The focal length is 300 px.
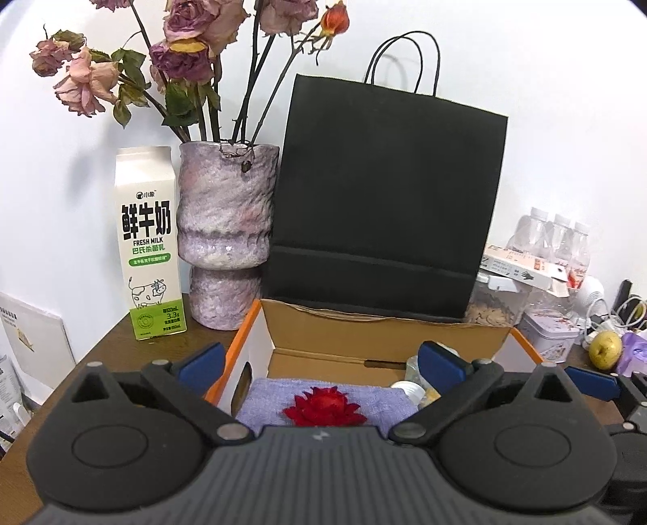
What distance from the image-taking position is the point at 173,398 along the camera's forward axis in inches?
2.75

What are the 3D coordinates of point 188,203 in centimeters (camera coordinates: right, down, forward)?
(-15.1, -7.4, 31.3)

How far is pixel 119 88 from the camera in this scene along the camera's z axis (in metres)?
0.218

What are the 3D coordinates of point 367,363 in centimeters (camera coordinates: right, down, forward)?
(5.5, 11.5, 35.1)

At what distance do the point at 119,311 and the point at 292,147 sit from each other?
19.09 inches

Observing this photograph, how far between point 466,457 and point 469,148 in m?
0.324

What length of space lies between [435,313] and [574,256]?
33.2 cm

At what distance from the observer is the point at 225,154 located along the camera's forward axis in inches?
11.27

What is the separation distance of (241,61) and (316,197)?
256mm

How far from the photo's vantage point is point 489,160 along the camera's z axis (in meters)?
0.285

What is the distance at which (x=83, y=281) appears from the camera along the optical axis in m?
0.492

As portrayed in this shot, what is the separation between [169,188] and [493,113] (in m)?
0.371

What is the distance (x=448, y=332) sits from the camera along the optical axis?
337 millimetres

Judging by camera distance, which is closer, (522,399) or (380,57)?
(522,399)

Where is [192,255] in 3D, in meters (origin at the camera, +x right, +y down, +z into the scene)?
(-0.150, -0.016, 0.327)

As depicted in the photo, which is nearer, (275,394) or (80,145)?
(275,394)

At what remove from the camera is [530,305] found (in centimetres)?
42.1

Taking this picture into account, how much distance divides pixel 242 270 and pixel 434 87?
0.373 metres

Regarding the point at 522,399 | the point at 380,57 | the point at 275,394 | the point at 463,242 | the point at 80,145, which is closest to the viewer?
the point at 522,399

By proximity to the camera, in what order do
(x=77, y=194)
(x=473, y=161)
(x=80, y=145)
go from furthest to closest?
1. (x=77, y=194)
2. (x=80, y=145)
3. (x=473, y=161)

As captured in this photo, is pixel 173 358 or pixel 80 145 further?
pixel 80 145

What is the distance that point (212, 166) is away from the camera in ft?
0.964

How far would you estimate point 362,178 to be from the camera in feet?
1.029
